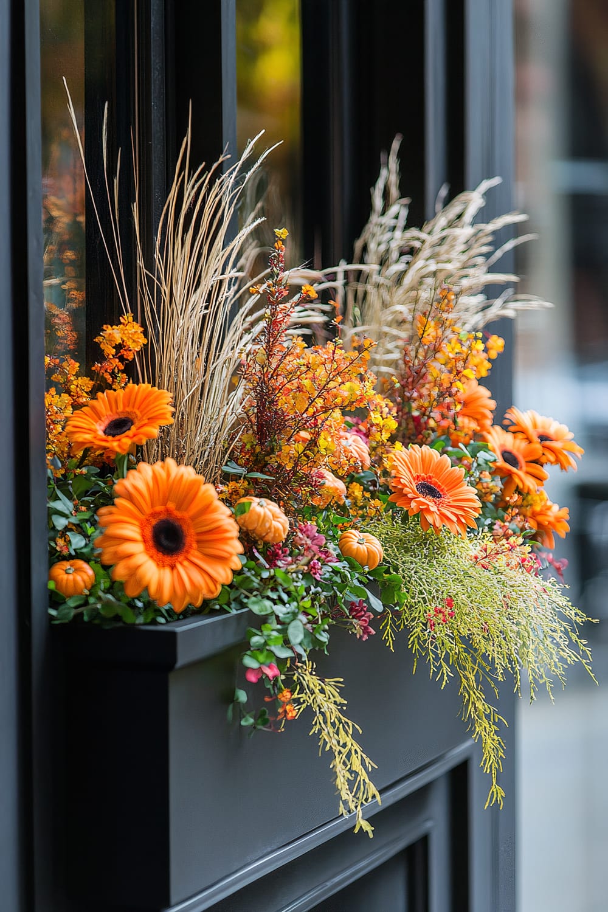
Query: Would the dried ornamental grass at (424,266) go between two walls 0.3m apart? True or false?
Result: True.
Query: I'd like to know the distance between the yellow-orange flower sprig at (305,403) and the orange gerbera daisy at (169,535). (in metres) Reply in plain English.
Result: I'd say 0.200m.
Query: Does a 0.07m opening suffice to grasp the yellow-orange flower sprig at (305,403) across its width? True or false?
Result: False.
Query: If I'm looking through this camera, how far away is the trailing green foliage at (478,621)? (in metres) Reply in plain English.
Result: Close to 1.111m.
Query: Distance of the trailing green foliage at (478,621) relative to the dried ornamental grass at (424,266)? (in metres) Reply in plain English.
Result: Approximately 0.380m.
